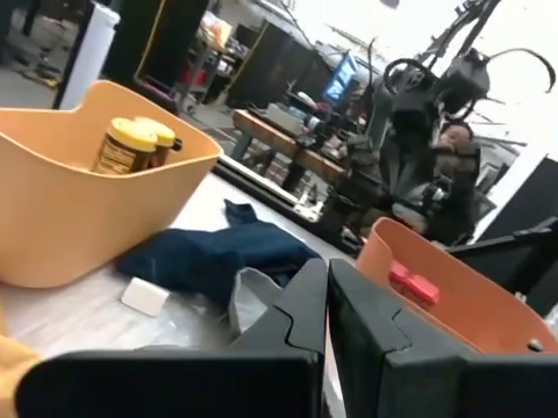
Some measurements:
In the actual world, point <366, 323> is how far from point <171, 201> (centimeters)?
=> That's roughly 37.4 cm.
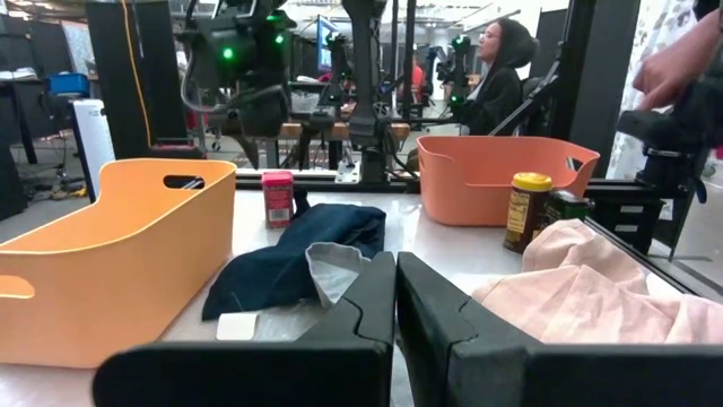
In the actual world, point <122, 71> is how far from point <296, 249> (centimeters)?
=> That's roughly 406.9 cm.
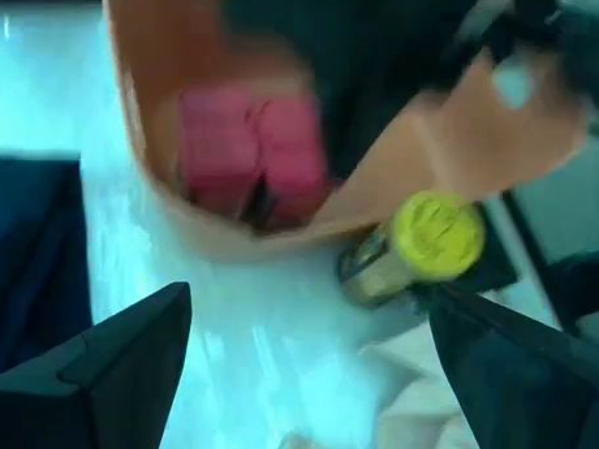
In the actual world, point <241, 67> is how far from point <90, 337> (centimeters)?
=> That's roughly 32.1 cm.
